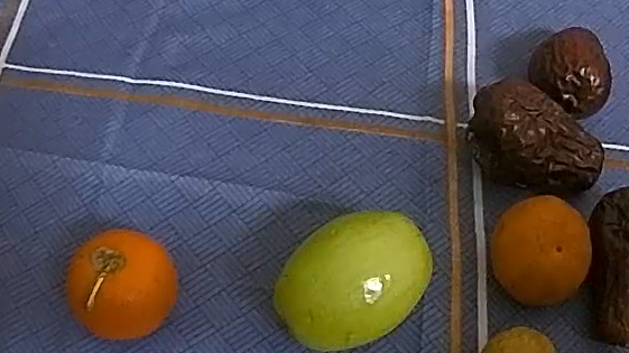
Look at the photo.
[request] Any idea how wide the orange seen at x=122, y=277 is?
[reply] 4 cm
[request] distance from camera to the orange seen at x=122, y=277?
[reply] 21 cm
